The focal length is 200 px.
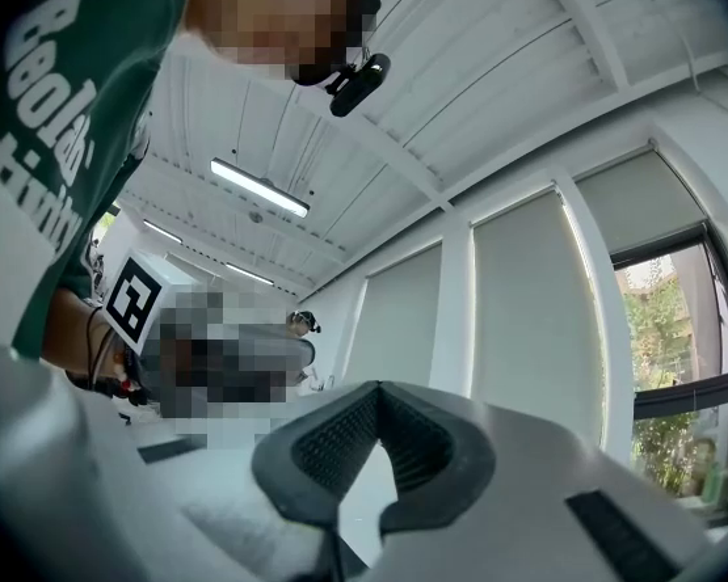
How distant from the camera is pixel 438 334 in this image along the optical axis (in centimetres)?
128.9

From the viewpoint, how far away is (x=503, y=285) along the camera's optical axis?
1.154 meters

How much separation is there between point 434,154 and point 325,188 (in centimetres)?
117.7

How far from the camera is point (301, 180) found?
197.6cm

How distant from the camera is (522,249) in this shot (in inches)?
42.92

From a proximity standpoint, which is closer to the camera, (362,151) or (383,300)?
(362,151)

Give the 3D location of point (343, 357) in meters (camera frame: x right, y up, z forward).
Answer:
(-0.268, -0.825, 2.437)

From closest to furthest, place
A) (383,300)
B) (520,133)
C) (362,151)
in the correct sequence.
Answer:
(520,133) < (362,151) < (383,300)

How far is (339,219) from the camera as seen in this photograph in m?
2.415

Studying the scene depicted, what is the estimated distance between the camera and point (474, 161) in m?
1.268

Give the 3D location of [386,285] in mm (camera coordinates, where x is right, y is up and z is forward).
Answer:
(269, 70, 2400)

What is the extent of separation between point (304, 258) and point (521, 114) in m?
3.471

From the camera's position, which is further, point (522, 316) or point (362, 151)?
point (362, 151)

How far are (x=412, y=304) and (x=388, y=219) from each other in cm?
104.4

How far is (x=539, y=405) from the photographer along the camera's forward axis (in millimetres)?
703

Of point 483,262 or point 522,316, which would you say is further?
point 483,262

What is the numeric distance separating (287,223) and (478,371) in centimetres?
275.6

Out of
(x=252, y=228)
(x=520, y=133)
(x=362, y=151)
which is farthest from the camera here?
(x=252, y=228)

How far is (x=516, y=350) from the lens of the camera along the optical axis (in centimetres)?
93.2

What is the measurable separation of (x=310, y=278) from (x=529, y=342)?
156.02 inches

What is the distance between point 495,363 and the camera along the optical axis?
3.337 feet

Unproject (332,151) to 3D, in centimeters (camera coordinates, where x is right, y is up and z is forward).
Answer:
(-31.2, 126.6, 158.3)

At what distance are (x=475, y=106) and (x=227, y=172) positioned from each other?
213.9cm
